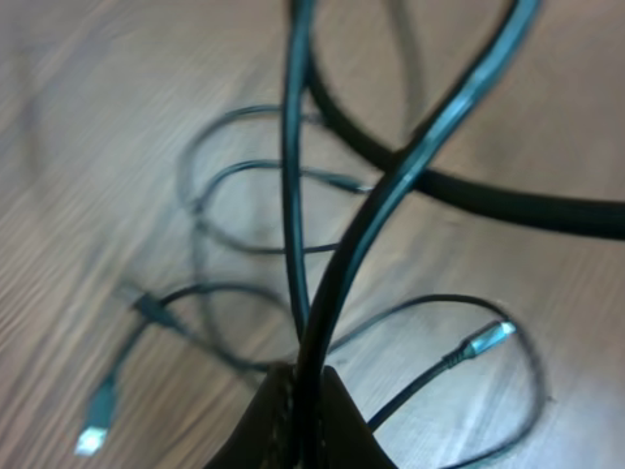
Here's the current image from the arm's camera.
In the actual world, point (534, 334) is how far from point (250, 160)?
25.6 centimetres
From where this photo was taken, how far away is point (534, 334)?
33.1 centimetres
the camera and point (259, 159) more than 50 centimetres apart? True or false?
false
how far is it point (501, 162) to point (259, 159)
19.2 centimetres
the depth at point (573, 278)?
34.1 centimetres
Please tell me the depth of point (501, 162) as seen from the camera.
33.8 centimetres
Give me the range from the camera to point (429, 296).
31.8 centimetres
